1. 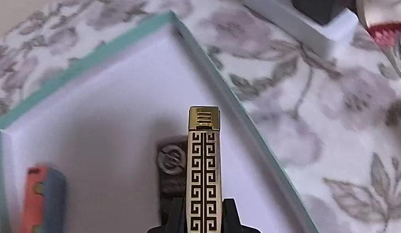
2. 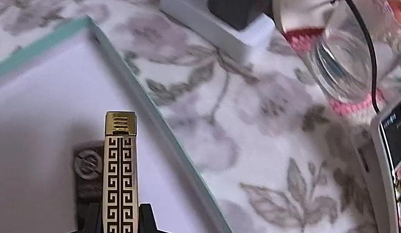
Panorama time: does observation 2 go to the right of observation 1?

yes

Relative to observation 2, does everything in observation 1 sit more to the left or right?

right

